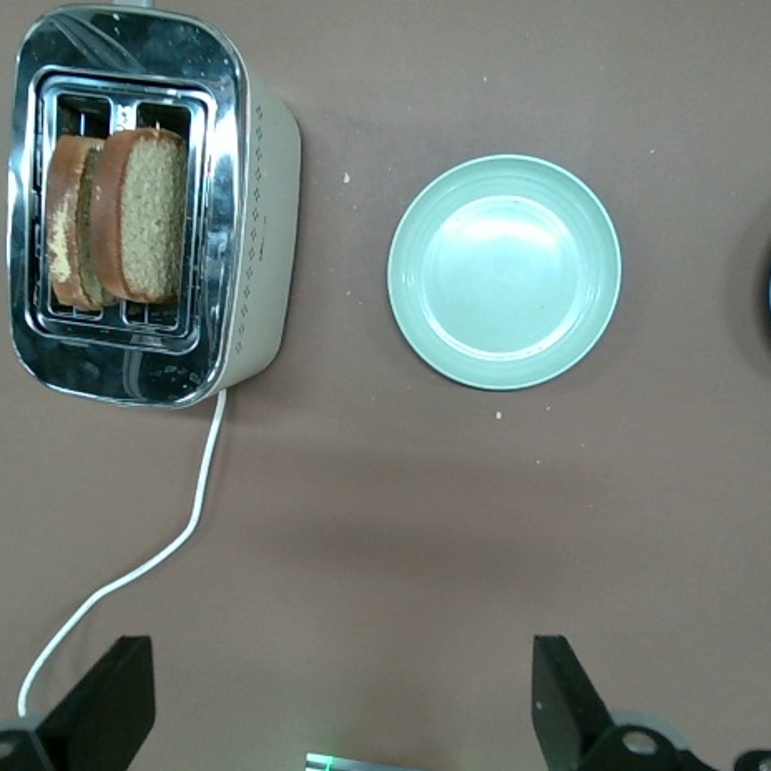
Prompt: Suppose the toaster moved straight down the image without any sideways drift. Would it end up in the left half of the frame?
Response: yes

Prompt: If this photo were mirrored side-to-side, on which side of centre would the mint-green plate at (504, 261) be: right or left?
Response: left

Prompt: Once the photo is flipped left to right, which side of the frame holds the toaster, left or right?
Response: right

